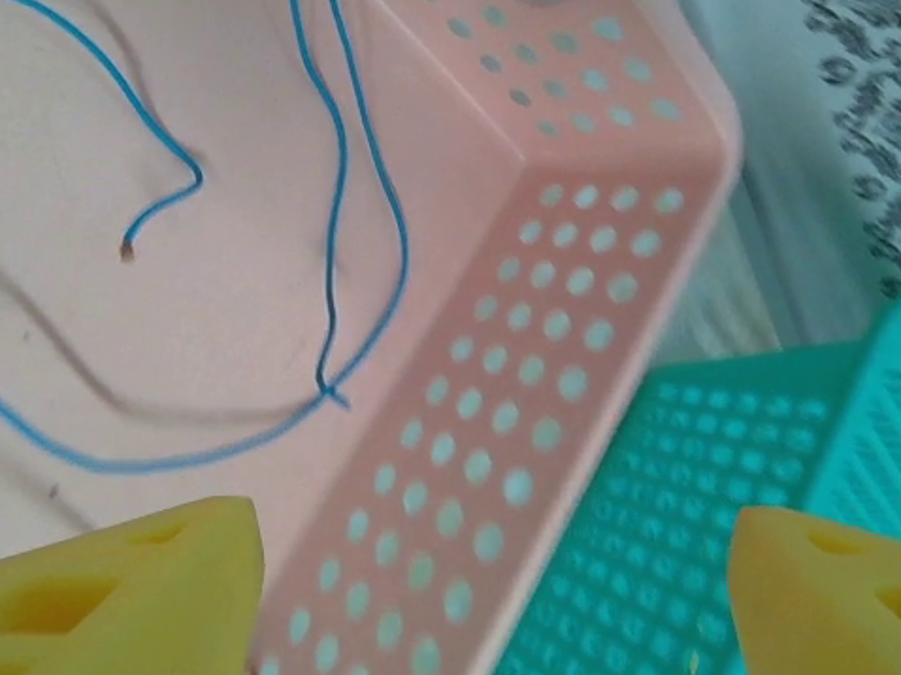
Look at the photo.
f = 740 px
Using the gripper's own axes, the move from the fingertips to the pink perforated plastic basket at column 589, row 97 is 27 mm to the right, 22 mm up and 147 mm forward.
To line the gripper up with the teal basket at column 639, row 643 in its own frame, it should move 43 mm to the right and 124 mm down.
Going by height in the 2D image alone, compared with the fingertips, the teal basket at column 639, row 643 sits lower.
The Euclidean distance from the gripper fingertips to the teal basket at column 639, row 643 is 153 mm.
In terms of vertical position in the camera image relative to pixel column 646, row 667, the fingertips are further up.
